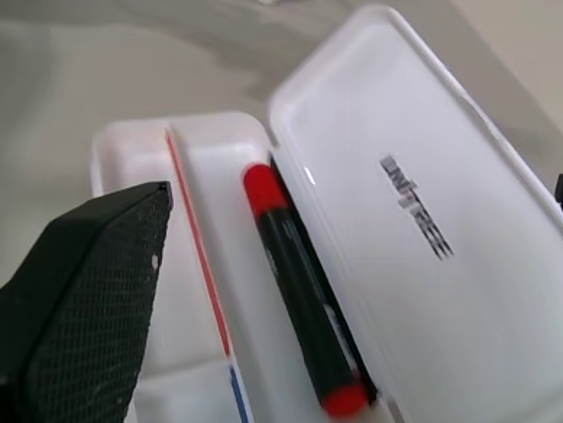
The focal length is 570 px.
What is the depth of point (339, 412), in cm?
20.4
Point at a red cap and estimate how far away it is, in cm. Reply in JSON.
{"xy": [262, 187], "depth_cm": 27.0}
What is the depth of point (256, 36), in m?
0.405
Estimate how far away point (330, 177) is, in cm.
27.5
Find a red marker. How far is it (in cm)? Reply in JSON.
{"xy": [339, 388], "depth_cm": 20.4}
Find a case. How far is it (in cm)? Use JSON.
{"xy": [439, 236], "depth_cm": 22.7}
